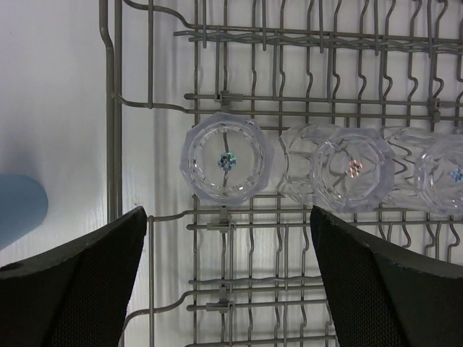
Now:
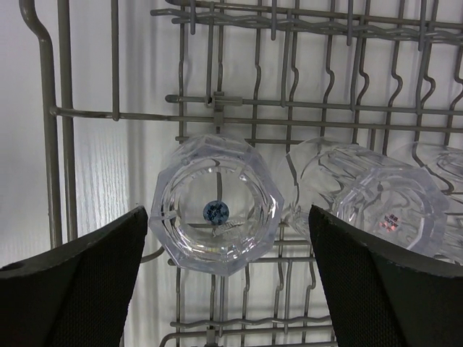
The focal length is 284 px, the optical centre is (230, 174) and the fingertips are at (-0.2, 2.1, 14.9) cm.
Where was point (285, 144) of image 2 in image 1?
[278, 130]
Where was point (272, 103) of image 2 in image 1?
[266, 98]
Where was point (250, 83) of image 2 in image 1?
[248, 84]
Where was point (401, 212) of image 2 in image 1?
[362, 162]
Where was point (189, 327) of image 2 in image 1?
[204, 284]
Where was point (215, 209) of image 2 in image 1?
[226, 158]
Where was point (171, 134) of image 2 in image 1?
[188, 124]
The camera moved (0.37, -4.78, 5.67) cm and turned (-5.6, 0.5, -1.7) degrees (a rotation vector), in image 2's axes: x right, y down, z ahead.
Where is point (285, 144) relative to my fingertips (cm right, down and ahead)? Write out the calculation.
Match in image 1: (278, 130)
Lens distortion: small
Corrected for the turn = (278, 130) rotated by (5.6, -0.5, 1.7) degrees = (278, 103)
Shift in y = 103 - 144 = -41 px
Pixels from centre = 103 - 174 = -71 px
Depth = (focal length × move down - pixels from centre × move ahead) / shift = (284 × (-4.78) - (-71) × 5.67) / (-41) = (-1357.52 - (-402.57)) / (-41) = -954.95 / (-41) = 23.3 cm
Right of the camera = (x - centre x) × depth / focal length = (285 - 230) × 23.3 / 284 = 4.5 cm
Down from the camera = (y - centre y) × depth / focal length = (144 - 174) × 23.3 / 284 = -2.5 cm
From the fingertips = (right, down, depth) - fingertips = (4.5, -2.5, 23.3) - (-0.2, 2.1, 14.9) = (4.7, -4.6, 8.4) cm
Between the fingers? no
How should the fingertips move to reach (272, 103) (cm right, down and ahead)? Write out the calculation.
Match in image 1: (266, 98)
Lens distortion: small
Corrected for the turn = (266, 98) rotated by (5.6, -0.5, 1.7) degrees = (267, 69)
Shift in y = 69 - 103 = -34 px
Pixels from centre = 69 - 174 = -105 px
Depth = (focal length × move down - pixels from centre × move ahead) / shift = (284 × (-4.78) - (-105) × 5.67) / (-34) = (-1357.52 - (-595.35)) / (-34) = -762.17 / (-34) = 22.4 cm
Right of the camera = (x - centre x) × depth / focal length = (272 - 230) × 22.4 / 284 = 3.3 cm
Down from the camera = (y - centre y) × depth / focal length = (103 - 174) × 22.4 / 284 = -5.6 cm
From the fingertips = (right, down, depth) - fingertips = (3.3, -5.6, 22.4) - (-0.2, 2.1, 14.9) = (3.5, -7.7, 7.5) cm
Between the fingers? no
